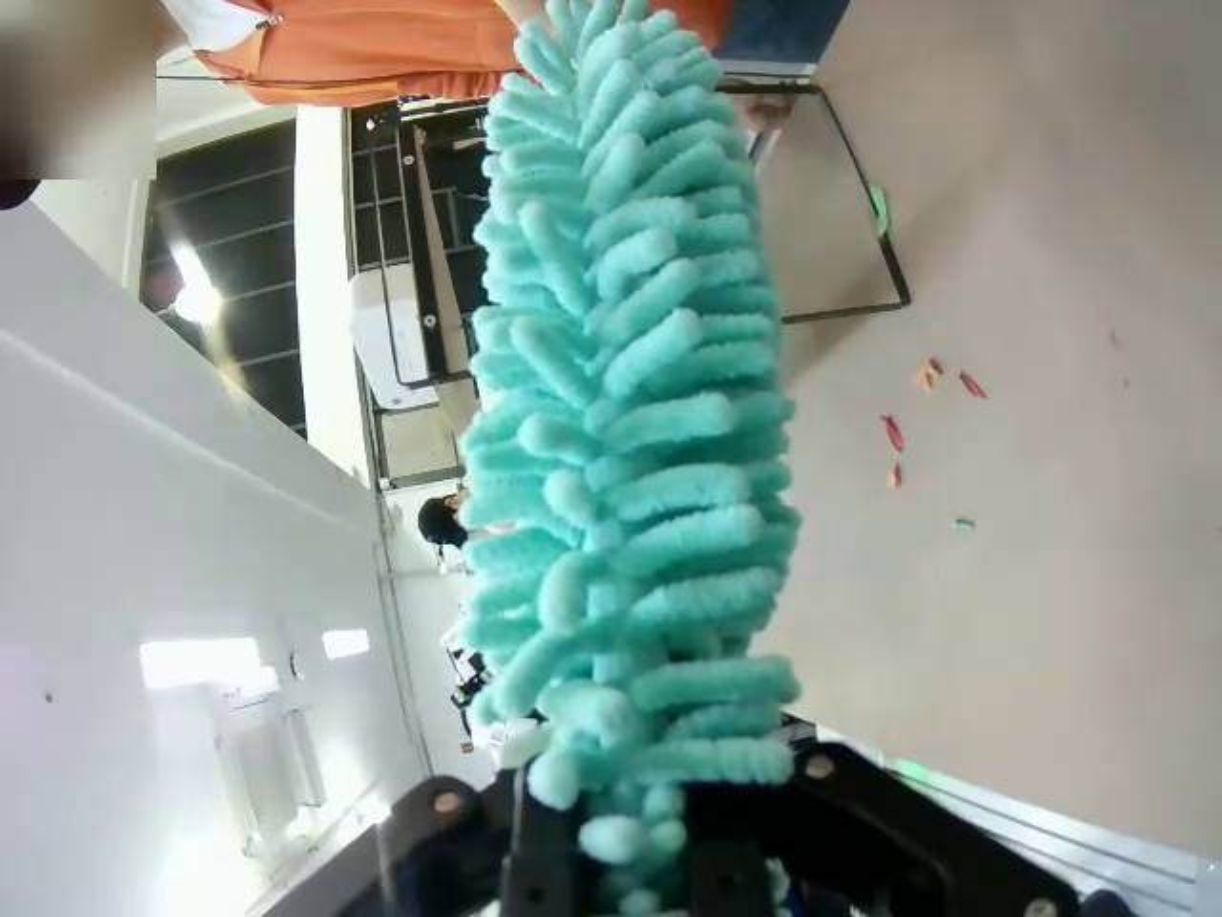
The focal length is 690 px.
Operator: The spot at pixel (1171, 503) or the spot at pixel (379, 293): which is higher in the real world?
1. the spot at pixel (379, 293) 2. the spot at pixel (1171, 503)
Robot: 1
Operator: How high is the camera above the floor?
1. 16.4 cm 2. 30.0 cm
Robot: 2
